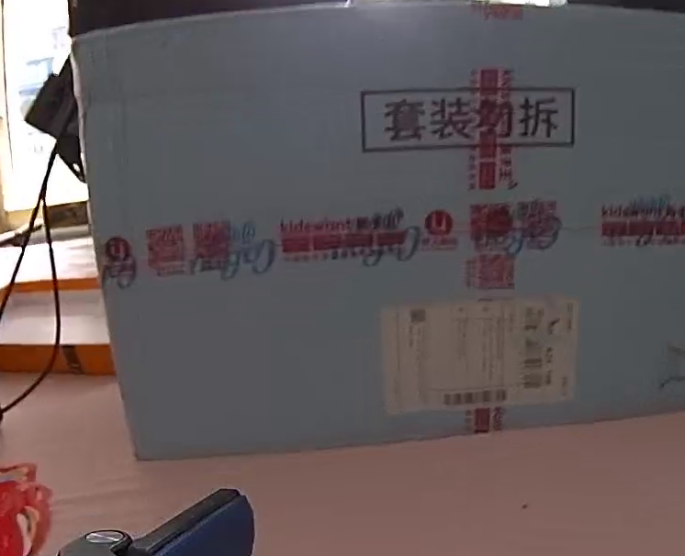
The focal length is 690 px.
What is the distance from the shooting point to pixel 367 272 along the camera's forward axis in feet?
1.364

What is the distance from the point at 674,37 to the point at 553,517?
30.1 centimetres

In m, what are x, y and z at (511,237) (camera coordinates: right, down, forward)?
(0.103, -0.026, 0.410)

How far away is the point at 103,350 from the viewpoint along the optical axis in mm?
592

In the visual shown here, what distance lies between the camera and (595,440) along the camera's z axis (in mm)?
418

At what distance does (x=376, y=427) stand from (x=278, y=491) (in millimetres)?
80

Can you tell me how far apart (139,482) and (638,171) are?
37.7cm

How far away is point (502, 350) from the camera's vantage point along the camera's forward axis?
1.407ft

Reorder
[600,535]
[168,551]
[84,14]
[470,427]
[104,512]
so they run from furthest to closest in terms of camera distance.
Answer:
1. [84,14]
2. [470,427]
3. [104,512]
4. [600,535]
5. [168,551]

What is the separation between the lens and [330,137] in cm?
39.5

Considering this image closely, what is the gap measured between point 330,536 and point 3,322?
1.858 feet

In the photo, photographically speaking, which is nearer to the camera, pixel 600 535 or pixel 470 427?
pixel 600 535

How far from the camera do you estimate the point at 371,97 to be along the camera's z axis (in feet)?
1.278

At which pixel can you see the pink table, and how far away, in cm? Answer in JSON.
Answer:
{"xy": [477, 485], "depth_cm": 38.5}

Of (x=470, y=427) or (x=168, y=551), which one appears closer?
(x=168, y=551)

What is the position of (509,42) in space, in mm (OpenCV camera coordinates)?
(93, -140, 379)

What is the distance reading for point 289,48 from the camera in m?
0.382

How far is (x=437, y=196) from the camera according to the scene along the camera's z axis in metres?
0.404
